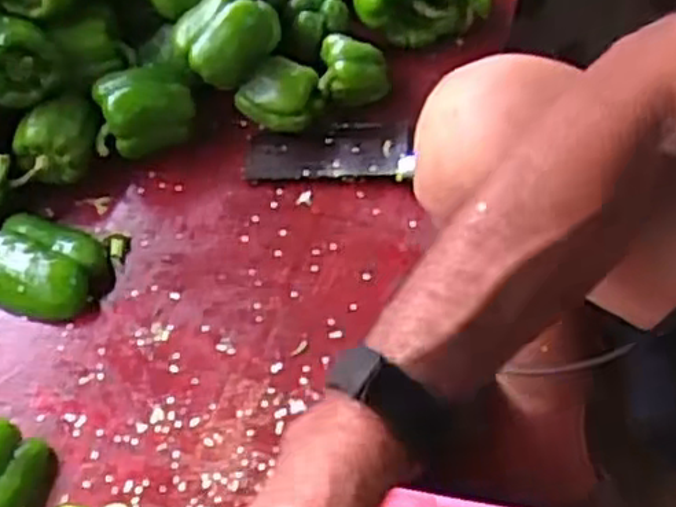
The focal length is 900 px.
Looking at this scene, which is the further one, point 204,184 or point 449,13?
point 449,13

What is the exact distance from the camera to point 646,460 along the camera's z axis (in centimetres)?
76.8

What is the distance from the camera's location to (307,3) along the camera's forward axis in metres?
0.775

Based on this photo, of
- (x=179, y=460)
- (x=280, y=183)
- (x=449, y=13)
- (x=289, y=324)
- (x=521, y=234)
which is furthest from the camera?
(x=449, y=13)

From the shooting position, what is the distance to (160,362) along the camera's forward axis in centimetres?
63.1

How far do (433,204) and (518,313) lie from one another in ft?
0.494

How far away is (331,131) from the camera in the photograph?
0.748 m

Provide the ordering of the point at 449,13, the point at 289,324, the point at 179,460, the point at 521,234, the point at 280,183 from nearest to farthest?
the point at 521,234
the point at 179,460
the point at 289,324
the point at 280,183
the point at 449,13

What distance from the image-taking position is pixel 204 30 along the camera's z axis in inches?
27.78

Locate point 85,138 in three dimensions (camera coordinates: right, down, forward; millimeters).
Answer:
(-199, -91, 707)

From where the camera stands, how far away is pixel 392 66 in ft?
2.548

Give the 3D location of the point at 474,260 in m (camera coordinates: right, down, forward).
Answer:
(0.058, 0.003, 0.383)

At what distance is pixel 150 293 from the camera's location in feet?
2.186

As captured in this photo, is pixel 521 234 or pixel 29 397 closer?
pixel 521 234

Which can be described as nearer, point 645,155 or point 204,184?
point 645,155

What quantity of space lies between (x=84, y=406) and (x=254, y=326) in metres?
0.130

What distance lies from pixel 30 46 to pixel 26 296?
19.7 cm

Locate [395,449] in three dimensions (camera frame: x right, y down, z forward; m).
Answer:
(0.023, 0.080, 0.366)

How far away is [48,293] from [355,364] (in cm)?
23.1

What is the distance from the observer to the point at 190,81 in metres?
0.739

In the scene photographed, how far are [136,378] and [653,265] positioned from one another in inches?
13.64

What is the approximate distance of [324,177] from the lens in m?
0.714

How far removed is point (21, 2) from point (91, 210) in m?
0.175
